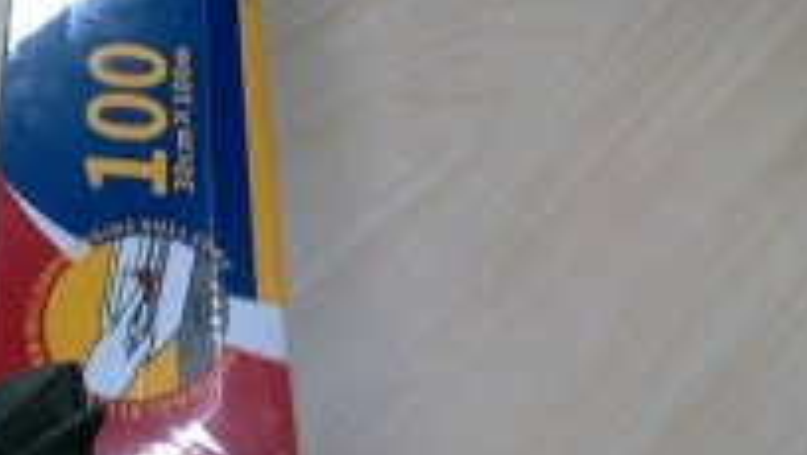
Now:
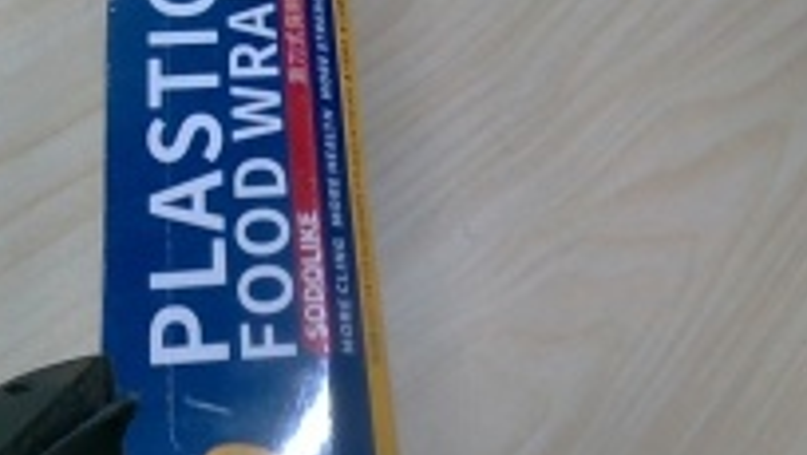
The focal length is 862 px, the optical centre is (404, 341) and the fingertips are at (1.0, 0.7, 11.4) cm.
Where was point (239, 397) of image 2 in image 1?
[125, 12]
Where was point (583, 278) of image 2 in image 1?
[476, 57]
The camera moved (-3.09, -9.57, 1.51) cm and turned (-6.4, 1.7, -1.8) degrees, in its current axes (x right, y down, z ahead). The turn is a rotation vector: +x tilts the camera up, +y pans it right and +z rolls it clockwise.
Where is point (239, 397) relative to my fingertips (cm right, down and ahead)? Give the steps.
Match in image 1: (125, 12)
Lens distortion: small
Without the rotation = (125, 12) rotated by (6.4, -1.7, 1.8) degrees = (94, -118)
Shift in y = -118 - 397 = -515 px
Pixels from centre = -118 - 341 = -459 px
Depth = (focal length * move down - pixels from centre * move ahead) / shift = (862 * (-9.57) - (-459) * 1.51) / (-515) = (-8249.34 - (-693.09)) / (-515) = -7556.25 / (-515) = 14.7 cm
Right of the camera = (x - centre x) * depth / focal length = (239 - 404) * 14.7 / 862 = -2.8 cm
Down from the camera = (y - centre y) * depth / focal length = (397 - 341) * 14.7 / 862 = 1.0 cm
Offset = (right, down, depth) - fingertips = (-2.8, 1.0, 14.7) - (1.0, 0.7, 11.4) = (-3.8, 0.3, 3.3) cm
Between the fingers? no
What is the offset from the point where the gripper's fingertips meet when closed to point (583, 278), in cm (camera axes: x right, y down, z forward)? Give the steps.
Match in image 1: (476, 57)
Lens distortion: small
Without the rotation = (476, 57) rotated by (6.4, -1.7, 1.8) degrees = (464, -51)
Shift in y = -51 - 278 = -329 px
Pixels from centre = -51 - 341 = -392 px
Depth = (focal length * move down - pixels from centre * move ahead) / shift = (862 * (-9.57) - (-392) * 1.51) / (-329) = (-8249.34 - (-591.92)) / (-329) = -7657.42 / (-329) = 23.3 cm
Right of the camera = (x - centre x) * depth / focal length = (583 - 404) * 23.3 / 862 = 4.8 cm
Down from the camera = (y - centre y) * depth / focal length = (278 - 341) * 23.3 / 862 = -1.7 cm
Offset = (right, down, depth) - fingertips = (4.8, -1.7, 23.3) - (1.0, 0.7, 11.4) = (3.8, -2.4, 11.9) cm
Between the fingers? no
